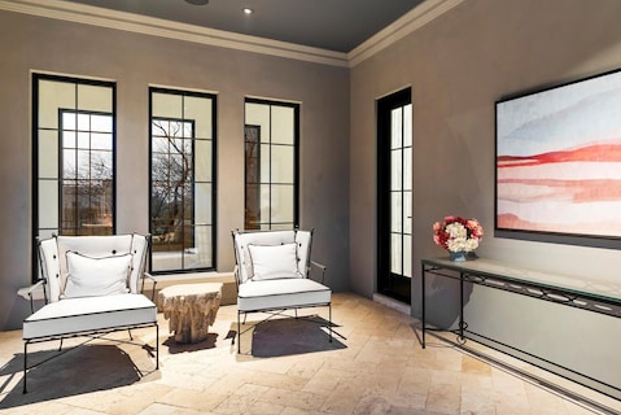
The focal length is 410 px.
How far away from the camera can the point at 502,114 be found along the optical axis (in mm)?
3185

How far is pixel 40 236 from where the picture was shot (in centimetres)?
437

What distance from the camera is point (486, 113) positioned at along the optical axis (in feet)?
11.0

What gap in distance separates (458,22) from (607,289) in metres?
2.58

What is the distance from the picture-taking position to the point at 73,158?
4501 millimetres

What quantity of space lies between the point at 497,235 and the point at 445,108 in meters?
1.32

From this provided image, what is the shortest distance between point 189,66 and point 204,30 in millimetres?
446

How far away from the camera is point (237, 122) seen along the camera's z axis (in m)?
4.98

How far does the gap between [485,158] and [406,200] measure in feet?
4.34

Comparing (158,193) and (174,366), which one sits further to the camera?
(158,193)

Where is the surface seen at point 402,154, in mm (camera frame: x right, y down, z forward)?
(1069, -610, 4681)

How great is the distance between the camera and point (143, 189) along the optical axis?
181 inches

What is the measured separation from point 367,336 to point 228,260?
1.96 m

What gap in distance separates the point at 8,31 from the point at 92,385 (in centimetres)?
342

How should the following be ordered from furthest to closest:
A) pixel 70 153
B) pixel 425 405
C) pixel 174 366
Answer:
pixel 70 153, pixel 174 366, pixel 425 405

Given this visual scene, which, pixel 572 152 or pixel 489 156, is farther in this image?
pixel 489 156

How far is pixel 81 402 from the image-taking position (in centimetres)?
273

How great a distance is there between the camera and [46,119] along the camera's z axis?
4381 millimetres

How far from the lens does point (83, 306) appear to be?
310cm

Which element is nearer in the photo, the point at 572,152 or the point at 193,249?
the point at 572,152

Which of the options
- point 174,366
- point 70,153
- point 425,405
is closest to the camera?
point 425,405

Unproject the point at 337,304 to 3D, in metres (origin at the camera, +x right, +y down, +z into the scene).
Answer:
(0.34, 1.15, 4.97)

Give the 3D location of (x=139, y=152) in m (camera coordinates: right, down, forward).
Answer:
(-1.85, -0.61, 4.59)
